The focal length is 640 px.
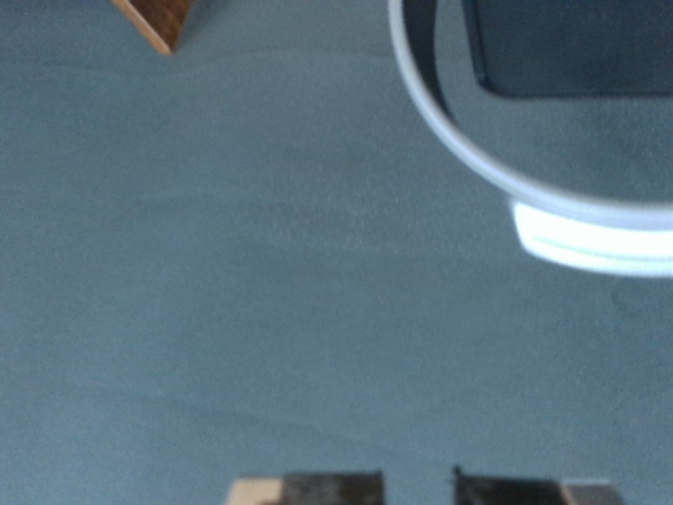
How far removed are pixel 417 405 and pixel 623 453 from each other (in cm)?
10.5

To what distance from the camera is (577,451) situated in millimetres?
315

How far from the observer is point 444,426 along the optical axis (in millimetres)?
346

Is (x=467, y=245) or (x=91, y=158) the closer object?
(x=467, y=245)

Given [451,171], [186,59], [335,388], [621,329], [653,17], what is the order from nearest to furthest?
[653,17] < [621,329] < [335,388] < [451,171] < [186,59]

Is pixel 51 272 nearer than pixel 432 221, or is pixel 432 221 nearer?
pixel 432 221

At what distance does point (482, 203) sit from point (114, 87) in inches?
13.30

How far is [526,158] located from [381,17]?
168 mm

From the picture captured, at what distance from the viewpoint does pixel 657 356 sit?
321mm

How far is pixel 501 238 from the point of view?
0.380m

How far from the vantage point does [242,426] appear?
37.3 cm

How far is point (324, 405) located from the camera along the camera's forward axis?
0.370m

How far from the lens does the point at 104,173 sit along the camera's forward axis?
19.91 inches

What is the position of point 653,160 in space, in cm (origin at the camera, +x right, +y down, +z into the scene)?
(17.2, -5.1, 36.6)

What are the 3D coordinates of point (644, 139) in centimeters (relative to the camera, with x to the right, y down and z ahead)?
(17.1, -6.4, 37.2)

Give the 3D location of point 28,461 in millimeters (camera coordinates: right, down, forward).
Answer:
(-199, 131, 403)

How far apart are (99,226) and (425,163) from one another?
24.6 centimetres

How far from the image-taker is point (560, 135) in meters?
0.392

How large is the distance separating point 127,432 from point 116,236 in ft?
0.485

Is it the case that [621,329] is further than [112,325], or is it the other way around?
[112,325]

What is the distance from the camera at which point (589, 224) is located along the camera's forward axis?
0.476 ft

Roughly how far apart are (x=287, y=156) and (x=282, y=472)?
0.208 meters

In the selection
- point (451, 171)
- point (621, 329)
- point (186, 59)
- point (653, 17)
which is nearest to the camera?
point (653, 17)
